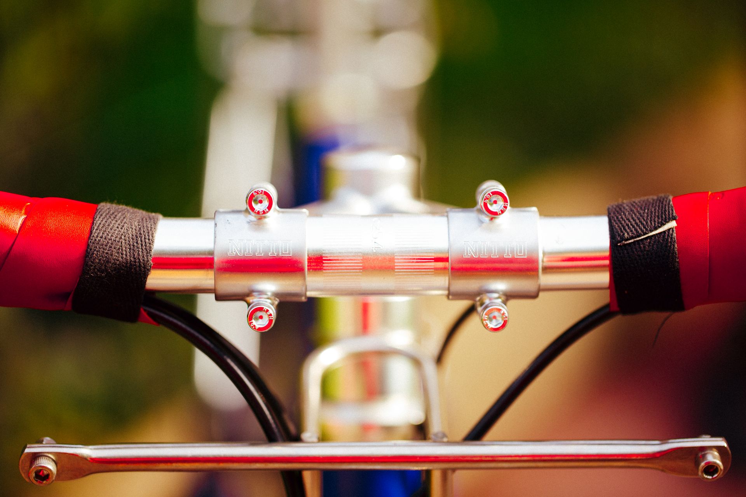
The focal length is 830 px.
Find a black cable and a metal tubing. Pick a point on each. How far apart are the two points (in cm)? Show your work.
Black cable: pixel (539, 368), depth ≈ 32.2 cm
Metal tubing: pixel (384, 458), depth ≈ 29.5 cm
Difference across the image ≈ 6.6 cm
Depth difference = 32.2 − 29.5 = 2.7 cm
Straight-line distance = √(difference across the image² + depth difference²) = √(6.6² + 2.7²) = 7.1 cm
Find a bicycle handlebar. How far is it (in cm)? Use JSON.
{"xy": [378, 253], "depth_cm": 30.0}
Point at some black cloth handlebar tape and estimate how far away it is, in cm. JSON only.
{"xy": [115, 263], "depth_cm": 29.4}
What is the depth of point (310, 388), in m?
0.372
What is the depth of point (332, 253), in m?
0.301
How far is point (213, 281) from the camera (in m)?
0.301
